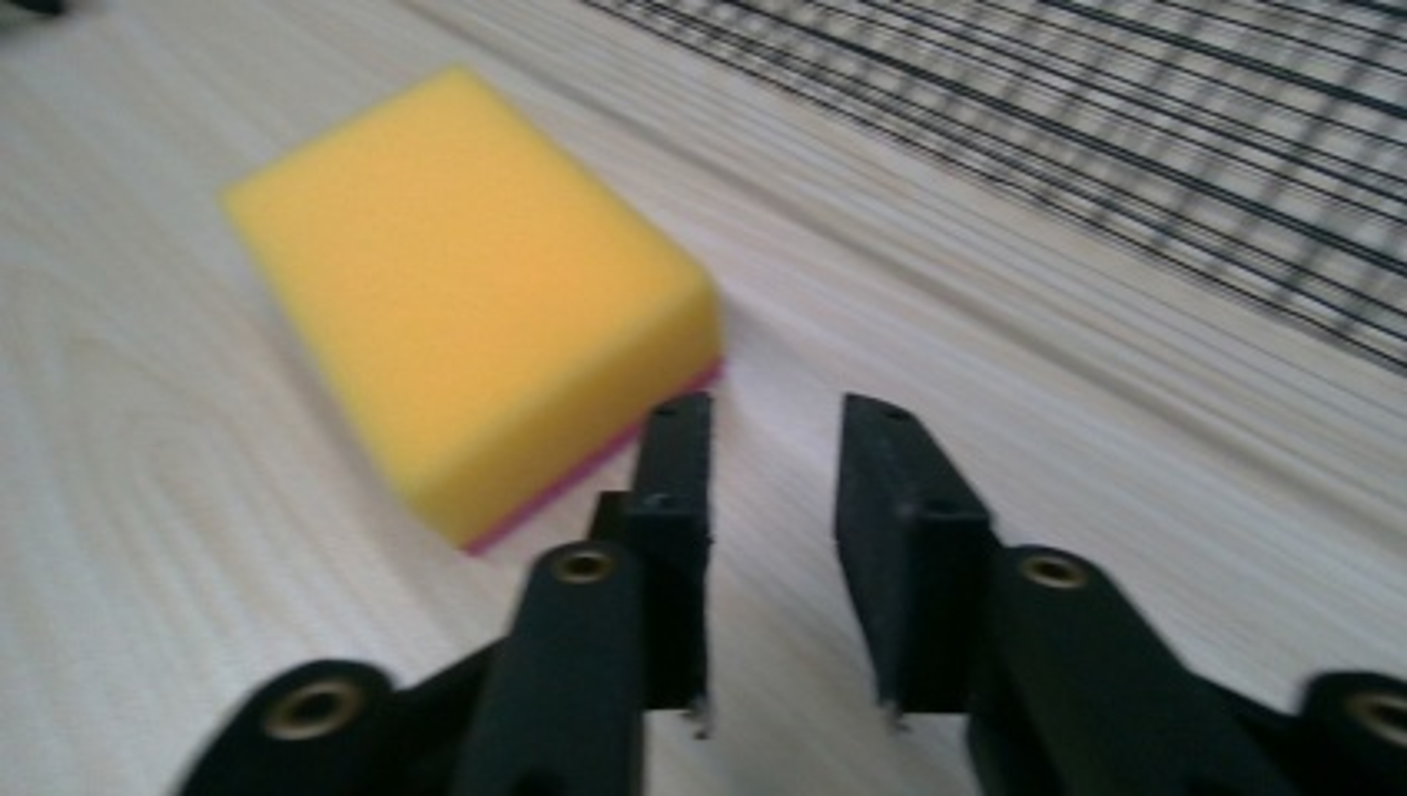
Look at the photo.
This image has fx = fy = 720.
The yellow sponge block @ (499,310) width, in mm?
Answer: 67
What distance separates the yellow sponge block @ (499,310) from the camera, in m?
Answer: 0.138
